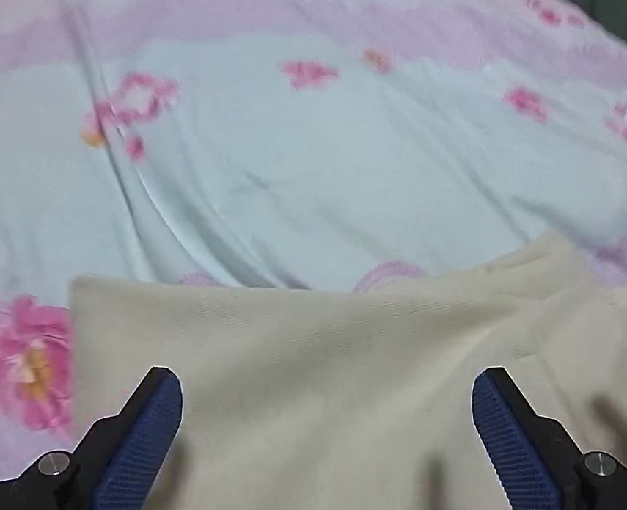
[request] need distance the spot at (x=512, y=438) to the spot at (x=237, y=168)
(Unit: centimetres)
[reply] approximately 24.3 centimetres
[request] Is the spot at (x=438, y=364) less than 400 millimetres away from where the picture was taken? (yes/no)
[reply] yes
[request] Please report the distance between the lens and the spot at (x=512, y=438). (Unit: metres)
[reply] approximately 0.087 metres
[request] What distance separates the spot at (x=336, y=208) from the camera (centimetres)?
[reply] approximately 28.1 centimetres
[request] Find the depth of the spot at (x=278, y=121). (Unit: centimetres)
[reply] approximately 31.7 centimetres
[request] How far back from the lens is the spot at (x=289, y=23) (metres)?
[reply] approximately 0.424 metres
